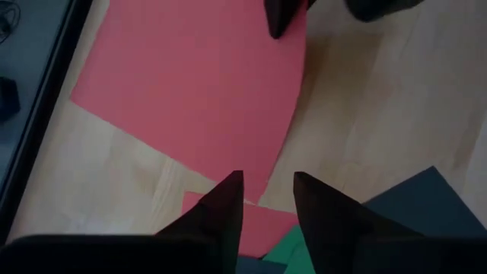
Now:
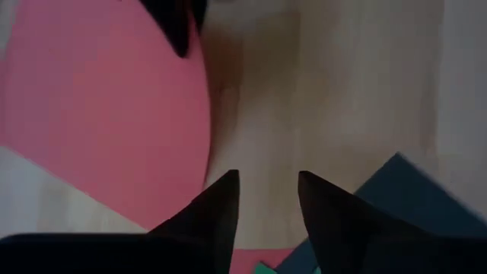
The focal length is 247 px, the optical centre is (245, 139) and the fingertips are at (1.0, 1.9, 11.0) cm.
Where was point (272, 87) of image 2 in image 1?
[341, 94]
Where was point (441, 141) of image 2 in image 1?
[471, 164]
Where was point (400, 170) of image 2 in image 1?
[430, 180]
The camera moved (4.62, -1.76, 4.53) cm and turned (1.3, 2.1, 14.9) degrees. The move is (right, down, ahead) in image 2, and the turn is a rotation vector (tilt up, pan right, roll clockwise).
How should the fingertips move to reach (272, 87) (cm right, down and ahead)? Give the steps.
In image 1: (341, 94)
Lens distortion: small
Corrected for the turn = (341, 94) rotated by (-1.3, -2.1, -14.9) degrees = (317, 79)
Shift in x = 317 - 272 = 45 px
Pixels from centre = 317 - 245 = 72 px
Depth = (focal length · move right - pixels from centre · move ahead) / shift = (247 · 4.62 - 72 · 4.53) / 45 = (1141.14 - 326.16) / 45 = 814.98 / 45 = 18.1 cm
Right of the camera = (x - centre x) · depth / focal length = (272 - 245) · 18.1 / 247 = 2.0 cm
Down from the camera = (y - centre y) · depth / focal length = (87 - 139) · 18.1 / 247 = -3.8 cm
From the fingertips = (right, down, depth) - fingertips = (2.0, -3.8, 18.1) - (1.0, 1.9, 11.0) = (1.0, -5.7, 7.1) cm
Between the fingers? no
